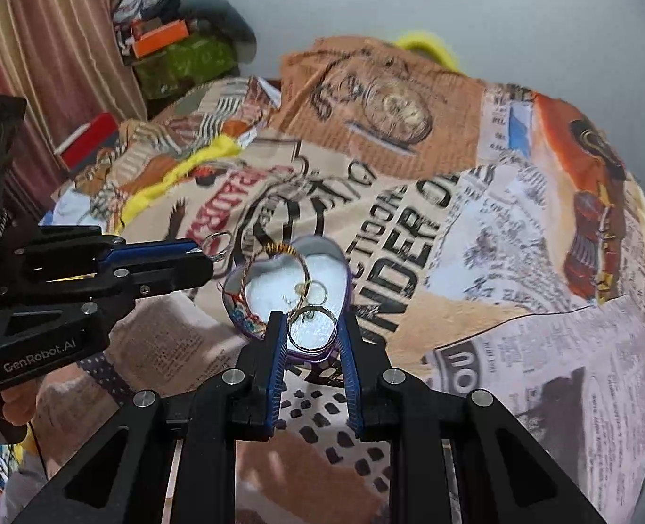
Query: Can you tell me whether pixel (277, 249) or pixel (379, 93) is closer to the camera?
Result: pixel (277, 249)
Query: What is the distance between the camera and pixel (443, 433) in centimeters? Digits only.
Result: 6.6
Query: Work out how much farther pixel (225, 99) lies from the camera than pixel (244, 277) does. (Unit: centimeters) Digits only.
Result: 59.7
